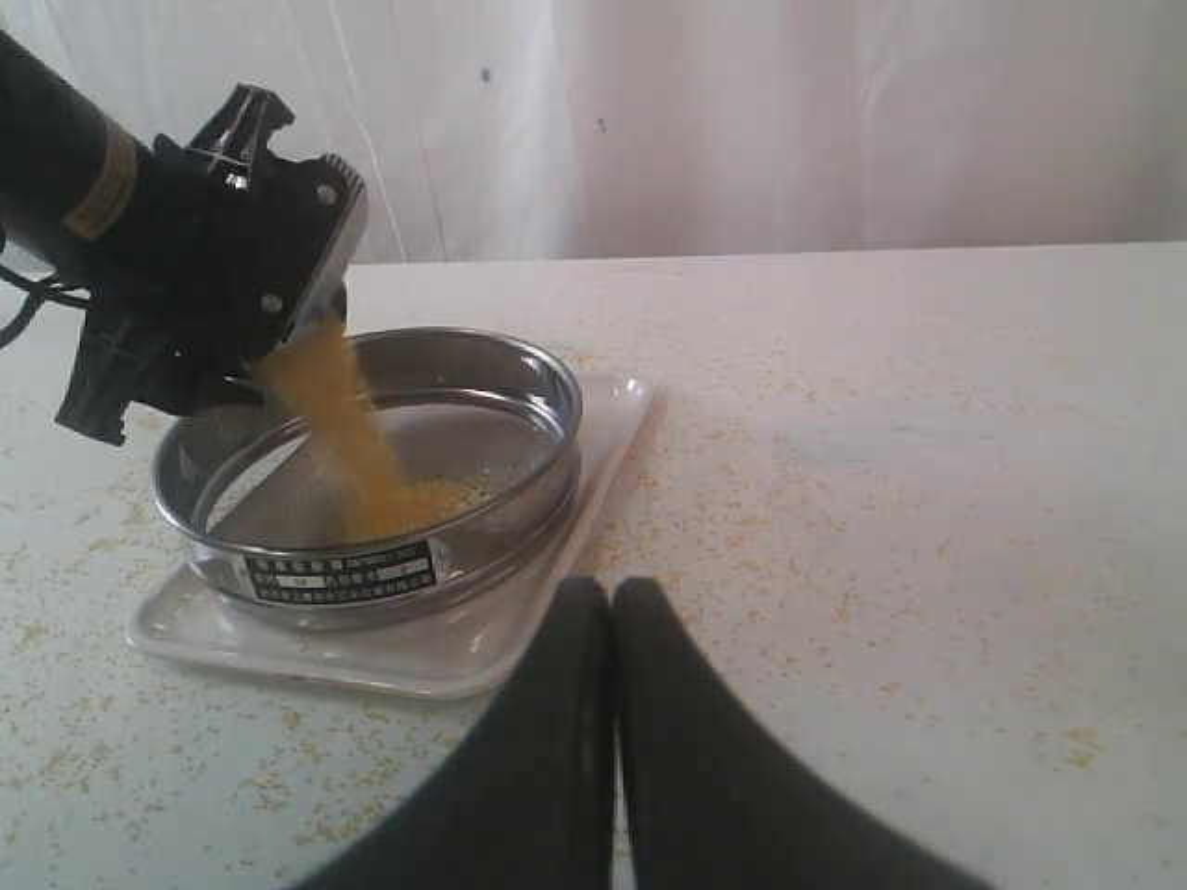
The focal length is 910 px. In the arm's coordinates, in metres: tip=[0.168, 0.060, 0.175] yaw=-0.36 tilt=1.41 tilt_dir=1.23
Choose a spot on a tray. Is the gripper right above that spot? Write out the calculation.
Tray: pixel (464, 649)
Going straight down, the gripper lands: below the picture
Offset right in the picture ≈ -0.071 m
Offset up in the picture ≈ 0.190 m
Picture right, in the arm's axes = (cos(yaw), sin(yaw)) = (cos(-0.36), sin(-0.36)) = (0.936, -0.352)
Picture up, in the arm's axes = (-sin(yaw), cos(yaw)) = (0.352, 0.936)
Move = offset right × picture right + offset up × picture up = -0.071 × (0.936, -0.352) + 0.190 × (0.352, 0.936) = (0.000, 0.203) m
Target = tip + move = (0.168, 0.060) + (0.000, 0.203) = (0.168, 0.263) m
Distance to move = √(0.000² + 0.203²) = 0.203 m
Lined up (within 0.02 m)? 0.203 ≥ 0.02, so no
